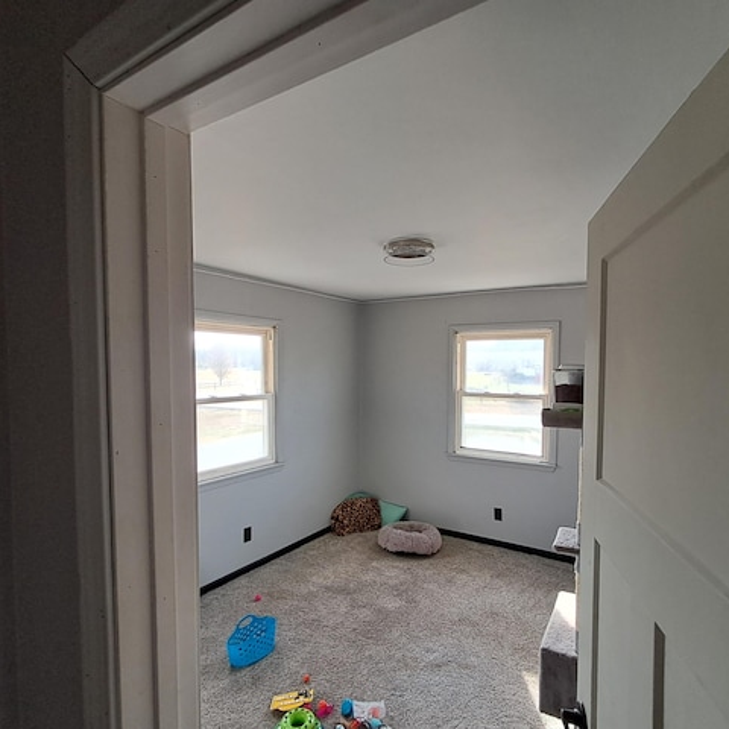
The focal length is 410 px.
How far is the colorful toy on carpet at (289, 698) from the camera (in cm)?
205.9
